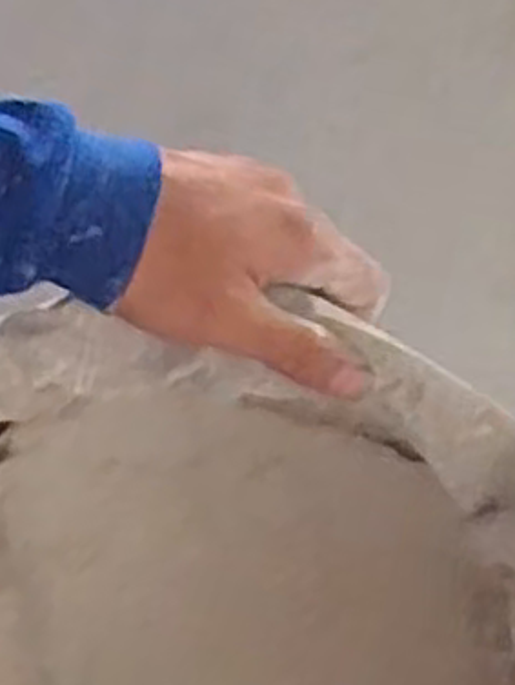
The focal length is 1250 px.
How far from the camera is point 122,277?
38.8cm

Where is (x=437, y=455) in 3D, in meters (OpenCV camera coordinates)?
(0.060, 0.038, 0.427)

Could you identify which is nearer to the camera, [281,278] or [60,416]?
[281,278]

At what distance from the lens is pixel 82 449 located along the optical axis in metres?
0.537

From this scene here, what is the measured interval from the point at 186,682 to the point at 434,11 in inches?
24.72

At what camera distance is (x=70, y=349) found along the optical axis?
43.1 centimetres

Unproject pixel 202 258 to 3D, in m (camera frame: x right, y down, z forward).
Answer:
(-0.018, -0.027, 0.395)

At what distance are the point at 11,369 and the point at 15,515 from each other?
11.9 centimetres

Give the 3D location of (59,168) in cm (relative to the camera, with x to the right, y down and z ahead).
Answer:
(-6.2, -5.4, 38.3)

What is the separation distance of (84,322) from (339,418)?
0.539 ft

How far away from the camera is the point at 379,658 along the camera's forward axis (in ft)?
1.748

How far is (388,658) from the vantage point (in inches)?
20.94

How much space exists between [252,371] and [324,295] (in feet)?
0.132

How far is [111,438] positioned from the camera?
0.539m

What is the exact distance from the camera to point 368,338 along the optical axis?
40.6cm

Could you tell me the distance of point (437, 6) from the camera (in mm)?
978

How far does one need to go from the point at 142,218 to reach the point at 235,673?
238 mm

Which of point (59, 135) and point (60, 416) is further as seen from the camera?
point (60, 416)

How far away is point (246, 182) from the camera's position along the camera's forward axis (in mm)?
414

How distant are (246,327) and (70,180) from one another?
0.073m
